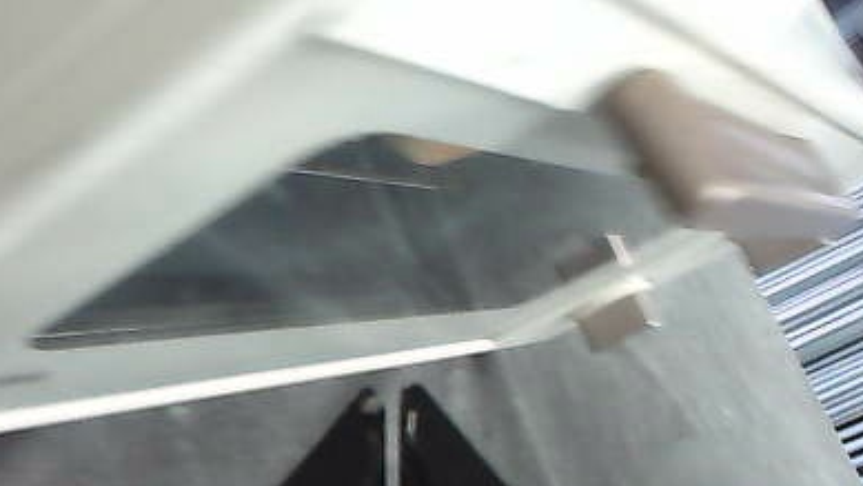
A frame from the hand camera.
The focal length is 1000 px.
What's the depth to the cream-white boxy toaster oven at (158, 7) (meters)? 0.118
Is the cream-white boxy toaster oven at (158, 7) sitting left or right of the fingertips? left
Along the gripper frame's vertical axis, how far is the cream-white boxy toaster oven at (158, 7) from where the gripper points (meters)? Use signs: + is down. -0.049
